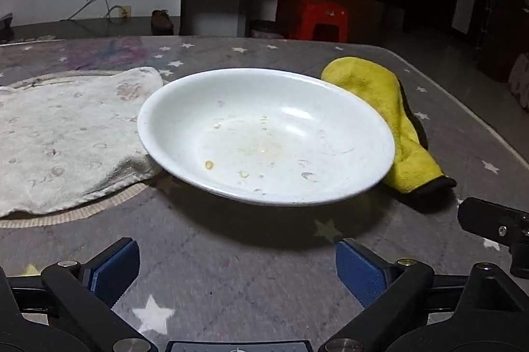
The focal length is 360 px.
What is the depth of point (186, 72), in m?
0.50
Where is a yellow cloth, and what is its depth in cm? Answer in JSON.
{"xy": [359, 76], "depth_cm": 38.1}
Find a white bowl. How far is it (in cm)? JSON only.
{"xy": [270, 137], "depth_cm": 35.8}
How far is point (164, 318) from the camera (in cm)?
19.3
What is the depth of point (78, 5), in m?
2.15
